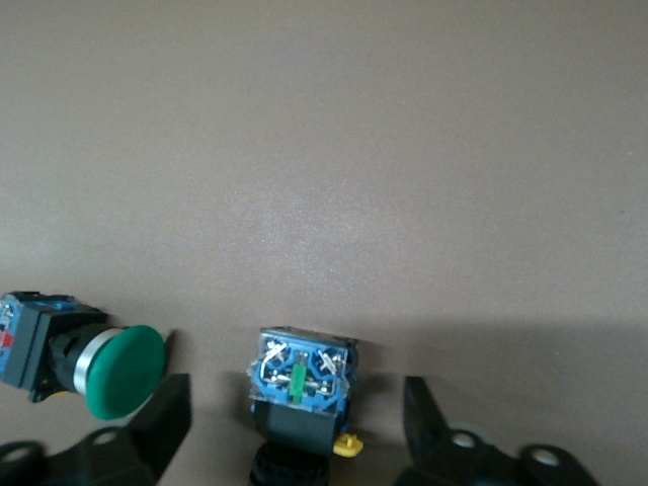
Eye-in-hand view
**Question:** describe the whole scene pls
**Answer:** A gripper with black fingers is over a plain greyish-beige surface, with its fingers coming in from the bottom left and bottom right. One switch with a rounded green head lies at the left edge, and another sits between the fingers with its blue see-through back showing and a small yellow tab at its side. The rest of the surface is mostly empty, with a soft shadow at the lower right.

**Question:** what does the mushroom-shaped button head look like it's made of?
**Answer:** It looks like plastic.

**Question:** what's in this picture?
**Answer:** Two push-button switch assemblies with blue, see-through rear sections lie on a plain greyish-beige surface, with black gripper fingers at the bottom edge.

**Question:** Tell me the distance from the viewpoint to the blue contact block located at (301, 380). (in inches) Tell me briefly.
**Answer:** The blue contact block located at (301, 380) sits about 5.4 inches away.

